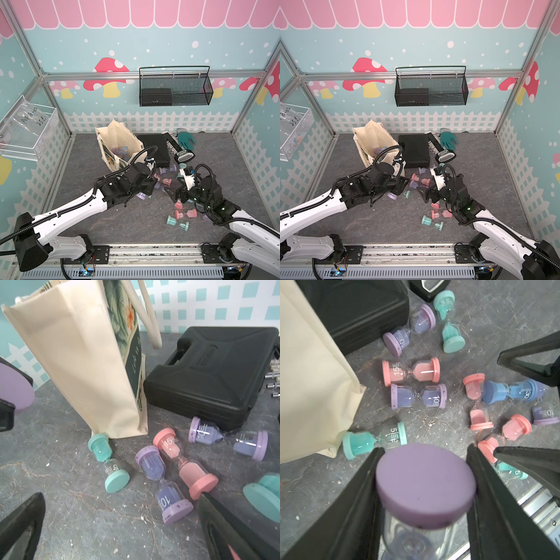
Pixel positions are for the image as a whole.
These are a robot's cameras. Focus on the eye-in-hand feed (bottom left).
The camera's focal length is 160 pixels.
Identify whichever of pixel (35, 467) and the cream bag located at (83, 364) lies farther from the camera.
pixel (35, 467)
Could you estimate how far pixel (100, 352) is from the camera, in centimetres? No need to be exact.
21
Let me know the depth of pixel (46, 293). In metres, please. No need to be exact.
0.16
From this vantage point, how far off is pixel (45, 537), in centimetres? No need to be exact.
25
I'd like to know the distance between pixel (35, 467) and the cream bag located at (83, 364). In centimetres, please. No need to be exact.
27
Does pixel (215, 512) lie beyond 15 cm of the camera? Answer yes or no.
no
